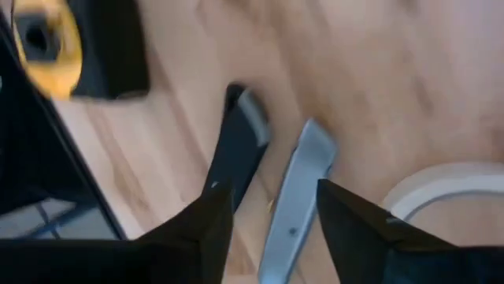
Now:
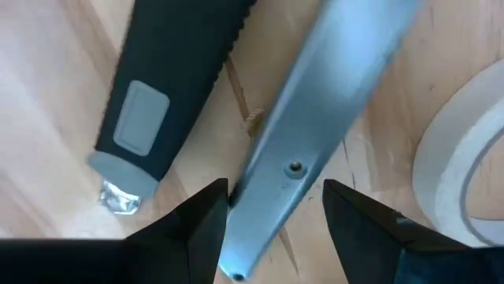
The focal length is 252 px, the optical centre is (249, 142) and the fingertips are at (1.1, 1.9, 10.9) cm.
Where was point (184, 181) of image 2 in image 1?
[240, 231]
